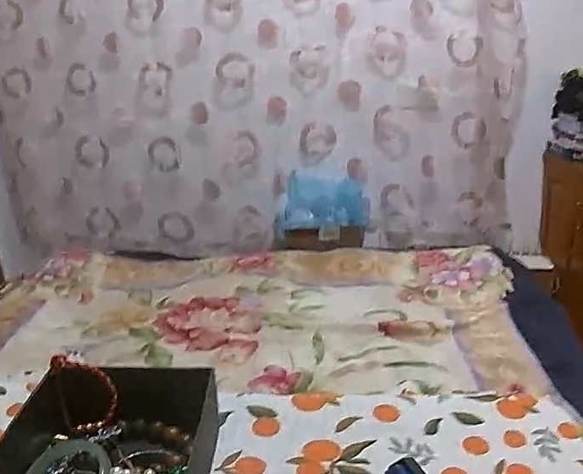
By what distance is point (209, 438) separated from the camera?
1.064 ft

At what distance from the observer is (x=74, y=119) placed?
208.0cm

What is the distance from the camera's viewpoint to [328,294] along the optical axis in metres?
1.31

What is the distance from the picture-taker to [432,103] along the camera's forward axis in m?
2.04

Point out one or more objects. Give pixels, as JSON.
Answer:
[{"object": "pale green bangle", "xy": [70, 465]}]

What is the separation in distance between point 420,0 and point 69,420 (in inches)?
80.58

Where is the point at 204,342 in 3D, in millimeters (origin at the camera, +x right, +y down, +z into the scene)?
(-184, 224, 1085)

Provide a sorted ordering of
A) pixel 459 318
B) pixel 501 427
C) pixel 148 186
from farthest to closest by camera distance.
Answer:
pixel 148 186, pixel 459 318, pixel 501 427

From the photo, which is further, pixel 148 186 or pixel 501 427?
pixel 148 186

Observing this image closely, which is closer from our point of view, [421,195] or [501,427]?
[501,427]

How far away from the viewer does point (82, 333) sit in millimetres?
1132

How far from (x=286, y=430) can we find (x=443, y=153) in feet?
6.19

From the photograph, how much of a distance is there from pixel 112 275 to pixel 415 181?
4.226 ft

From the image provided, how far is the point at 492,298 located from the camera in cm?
125.4

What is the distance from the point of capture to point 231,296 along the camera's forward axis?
131.1cm

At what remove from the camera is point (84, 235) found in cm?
223.0

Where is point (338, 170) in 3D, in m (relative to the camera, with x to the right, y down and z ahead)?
(0.198, -0.276, 2.159)

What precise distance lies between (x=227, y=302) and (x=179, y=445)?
37.38 inches
